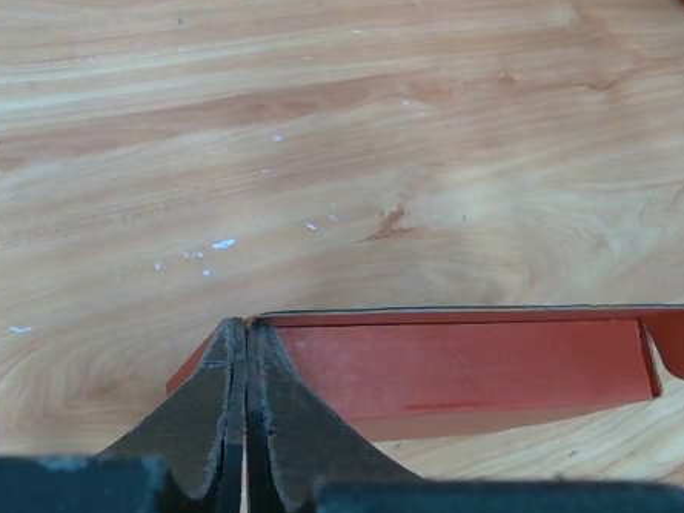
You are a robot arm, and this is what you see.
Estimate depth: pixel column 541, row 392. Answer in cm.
Estimated at 18.8 centimeters.
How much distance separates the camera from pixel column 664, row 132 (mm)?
It's about 377 millimeters away.
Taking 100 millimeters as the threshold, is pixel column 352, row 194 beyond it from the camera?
yes
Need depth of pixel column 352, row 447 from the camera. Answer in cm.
8.2 centimeters.
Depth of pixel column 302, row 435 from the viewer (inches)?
Around 3.4 inches.
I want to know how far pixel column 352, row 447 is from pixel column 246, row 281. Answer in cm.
About 17.1 centimeters, straight-line.
